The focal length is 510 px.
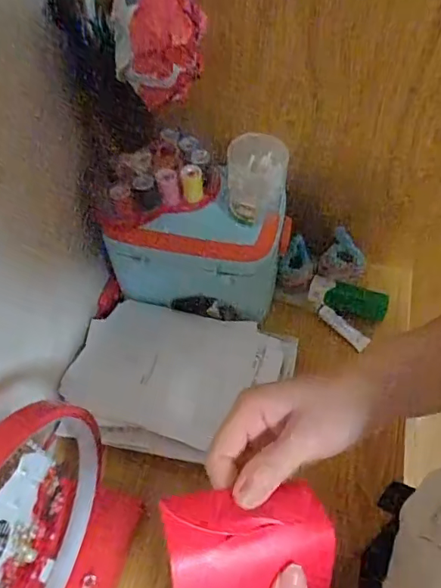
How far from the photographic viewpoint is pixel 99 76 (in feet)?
1.69

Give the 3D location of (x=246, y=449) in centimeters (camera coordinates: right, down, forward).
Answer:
(1.5, 9.0, 28.7)

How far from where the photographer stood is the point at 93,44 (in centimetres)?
49.5

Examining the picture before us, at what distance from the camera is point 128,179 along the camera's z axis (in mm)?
575

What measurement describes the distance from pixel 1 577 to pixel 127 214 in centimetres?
37.6

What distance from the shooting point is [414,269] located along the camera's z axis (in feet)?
2.30

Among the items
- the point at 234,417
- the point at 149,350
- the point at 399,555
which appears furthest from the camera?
the point at 149,350

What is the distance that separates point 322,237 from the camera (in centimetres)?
68.5

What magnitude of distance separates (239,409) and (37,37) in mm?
428

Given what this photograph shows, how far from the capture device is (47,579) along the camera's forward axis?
468 millimetres

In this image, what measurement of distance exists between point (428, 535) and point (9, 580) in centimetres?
33.3

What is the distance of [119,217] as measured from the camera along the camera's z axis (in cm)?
58.8

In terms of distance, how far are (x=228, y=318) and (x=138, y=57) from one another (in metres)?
0.32

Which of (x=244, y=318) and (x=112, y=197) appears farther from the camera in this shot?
(x=244, y=318)

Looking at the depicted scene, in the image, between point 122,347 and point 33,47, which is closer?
point 33,47

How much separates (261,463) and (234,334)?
0.36 meters

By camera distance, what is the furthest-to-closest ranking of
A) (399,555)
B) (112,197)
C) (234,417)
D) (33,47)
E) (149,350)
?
(149,350) > (112,197) > (33,47) > (399,555) > (234,417)

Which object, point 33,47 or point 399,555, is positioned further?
point 33,47

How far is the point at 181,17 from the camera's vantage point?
1.550 ft

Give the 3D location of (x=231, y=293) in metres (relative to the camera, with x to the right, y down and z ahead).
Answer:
(0.013, 0.000, 0.625)

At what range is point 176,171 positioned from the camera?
1.918 ft

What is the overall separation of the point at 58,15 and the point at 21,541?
46.8 centimetres

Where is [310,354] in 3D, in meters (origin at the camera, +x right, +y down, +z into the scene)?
(0.120, 0.081, 0.668)
